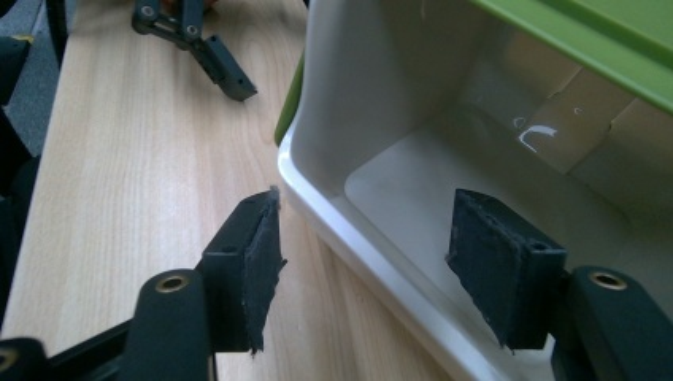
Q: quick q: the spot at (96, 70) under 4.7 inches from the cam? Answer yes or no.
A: No.
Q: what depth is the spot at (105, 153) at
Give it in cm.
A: Estimated at 19.9 centimetres.
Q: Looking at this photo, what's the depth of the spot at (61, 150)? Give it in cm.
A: 19.7 centimetres, roughly.
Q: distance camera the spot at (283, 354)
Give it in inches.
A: I'd estimate 5.9 inches.
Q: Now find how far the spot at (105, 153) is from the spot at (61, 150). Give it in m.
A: My estimate is 0.025 metres.
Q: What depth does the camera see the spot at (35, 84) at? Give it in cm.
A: I'd say 112.9 centimetres.
